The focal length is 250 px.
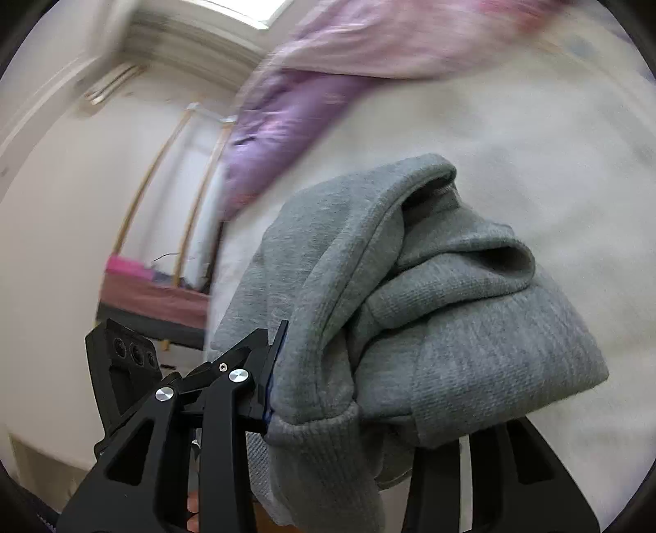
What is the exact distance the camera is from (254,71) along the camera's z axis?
223.6cm

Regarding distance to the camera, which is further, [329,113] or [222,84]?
[222,84]

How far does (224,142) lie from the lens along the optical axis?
2006mm

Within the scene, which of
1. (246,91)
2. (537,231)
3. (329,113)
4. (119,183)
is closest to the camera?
(537,231)

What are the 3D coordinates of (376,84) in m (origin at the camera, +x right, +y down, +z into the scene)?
(0.115, -0.432, 0.477)

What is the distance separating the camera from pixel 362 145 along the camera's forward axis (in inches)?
18.09

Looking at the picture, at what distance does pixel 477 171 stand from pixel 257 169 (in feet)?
2.214

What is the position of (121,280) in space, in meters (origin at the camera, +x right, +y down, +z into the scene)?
(-1.230, 0.084, 1.139)

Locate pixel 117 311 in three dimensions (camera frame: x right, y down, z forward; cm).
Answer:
(-121.7, 25.9, 106.5)

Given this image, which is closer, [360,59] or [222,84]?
[360,59]

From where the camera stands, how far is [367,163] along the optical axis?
432 millimetres

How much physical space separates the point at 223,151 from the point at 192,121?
2.677ft

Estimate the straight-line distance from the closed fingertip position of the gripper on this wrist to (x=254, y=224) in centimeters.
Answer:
71.3

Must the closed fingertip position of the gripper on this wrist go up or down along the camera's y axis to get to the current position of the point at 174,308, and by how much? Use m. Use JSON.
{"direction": "down", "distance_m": 0.215}

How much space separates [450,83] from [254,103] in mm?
915

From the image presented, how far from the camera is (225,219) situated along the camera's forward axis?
3.274ft

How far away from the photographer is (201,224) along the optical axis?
75.93 inches

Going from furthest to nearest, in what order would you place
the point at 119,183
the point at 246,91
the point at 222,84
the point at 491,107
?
1. the point at 222,84
2. the point at 119,183
3. the point at 246,91
4. the point at 491,107

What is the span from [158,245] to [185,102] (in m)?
1.914

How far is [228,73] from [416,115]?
10.074 ft

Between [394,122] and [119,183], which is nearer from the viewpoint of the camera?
[394,122]

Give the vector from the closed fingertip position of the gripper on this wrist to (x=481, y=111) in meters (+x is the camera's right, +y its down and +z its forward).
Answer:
(0.218, -0.257, 0.131)

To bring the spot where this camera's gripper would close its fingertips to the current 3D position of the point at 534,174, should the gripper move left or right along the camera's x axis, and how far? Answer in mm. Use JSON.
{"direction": "right", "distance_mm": 224}

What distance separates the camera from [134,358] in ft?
0.549

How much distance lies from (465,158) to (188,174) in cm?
244.1

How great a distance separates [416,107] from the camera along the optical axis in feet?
1.199

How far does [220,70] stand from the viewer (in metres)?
2.135
